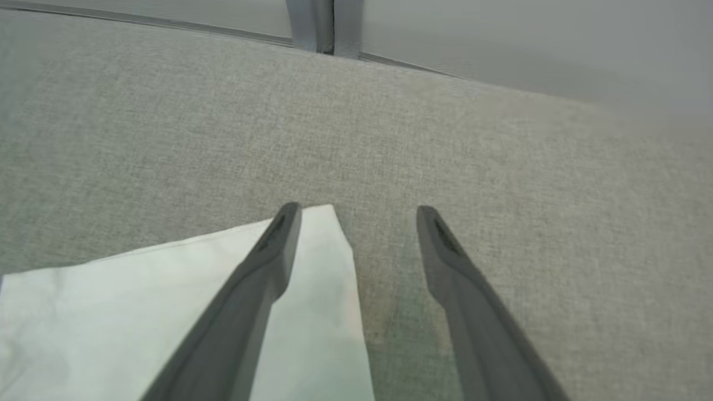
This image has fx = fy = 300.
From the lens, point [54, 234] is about 0.119 m away.
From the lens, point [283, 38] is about 0.465 m away.
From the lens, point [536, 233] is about 0.131 m away.
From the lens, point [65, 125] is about 0.138 m away.
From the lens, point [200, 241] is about 0.121 m away.
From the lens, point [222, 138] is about 0.139 m away.
